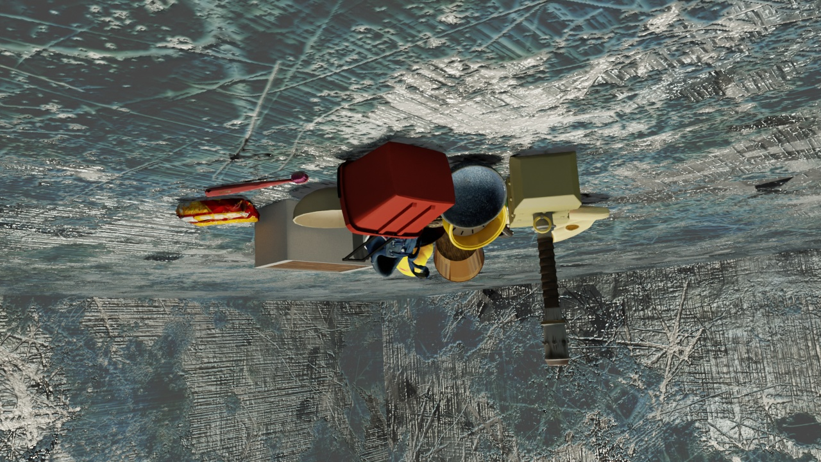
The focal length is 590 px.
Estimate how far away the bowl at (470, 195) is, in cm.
95.1
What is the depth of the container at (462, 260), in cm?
144.7
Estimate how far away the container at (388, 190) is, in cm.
90.0
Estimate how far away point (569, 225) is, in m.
1.20
